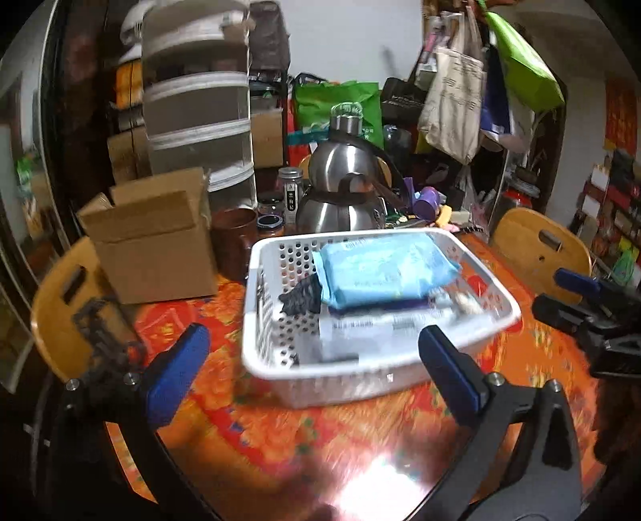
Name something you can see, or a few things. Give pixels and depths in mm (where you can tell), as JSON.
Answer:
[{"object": "open cardboard box", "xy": [152, 237], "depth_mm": 315}, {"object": "light blue soft pack", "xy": [385, 269], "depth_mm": 242}, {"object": "steel kettle", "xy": [345, 192], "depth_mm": 381}, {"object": "white perforated basket", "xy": [277, 365]}, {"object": "brown mug", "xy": [234, 241], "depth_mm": 403}]

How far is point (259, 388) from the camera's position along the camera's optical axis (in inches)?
10.85

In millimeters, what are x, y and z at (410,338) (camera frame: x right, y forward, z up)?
(98, 224, -86)

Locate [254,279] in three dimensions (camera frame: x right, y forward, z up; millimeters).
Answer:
(-65, 265, -29)

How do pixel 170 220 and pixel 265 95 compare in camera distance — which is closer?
pixel 170 220

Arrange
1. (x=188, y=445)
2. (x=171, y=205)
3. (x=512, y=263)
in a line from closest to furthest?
1. (x=188, y=445)
2. (x=171, y=205)
3. (x=512, y=263)

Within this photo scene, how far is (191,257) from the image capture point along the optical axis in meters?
0.356

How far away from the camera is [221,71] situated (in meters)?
0.372

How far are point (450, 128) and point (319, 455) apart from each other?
2.997 feet

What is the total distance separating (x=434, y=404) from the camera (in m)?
0.244

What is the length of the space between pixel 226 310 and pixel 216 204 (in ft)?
0.683

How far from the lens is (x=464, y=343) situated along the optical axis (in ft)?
0.611

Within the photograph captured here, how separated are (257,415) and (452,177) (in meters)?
0.991

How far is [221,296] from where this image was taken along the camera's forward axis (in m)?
0.413

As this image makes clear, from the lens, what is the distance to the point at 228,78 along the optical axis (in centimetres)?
35.5

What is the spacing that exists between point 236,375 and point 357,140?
390 millimetres

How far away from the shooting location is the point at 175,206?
11.84 inches

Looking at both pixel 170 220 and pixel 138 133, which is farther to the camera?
pixel 138 133
